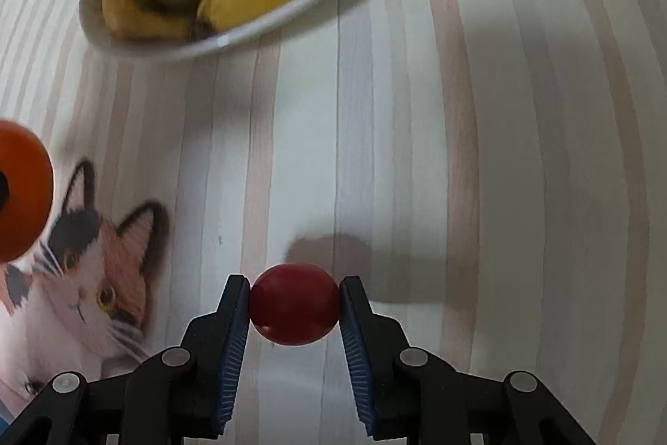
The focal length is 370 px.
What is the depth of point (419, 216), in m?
0.136
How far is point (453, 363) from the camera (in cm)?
12.1
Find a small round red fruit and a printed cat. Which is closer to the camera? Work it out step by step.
Small round red fruit: pixel (293, 300), depth ≈ 10.7 cm
Printed cat: pixel (77, 313), depth ≈ 18.7 cm
Depths: 10.7 < 18.7
Closer: small round red fruit
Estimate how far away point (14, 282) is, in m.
0.218
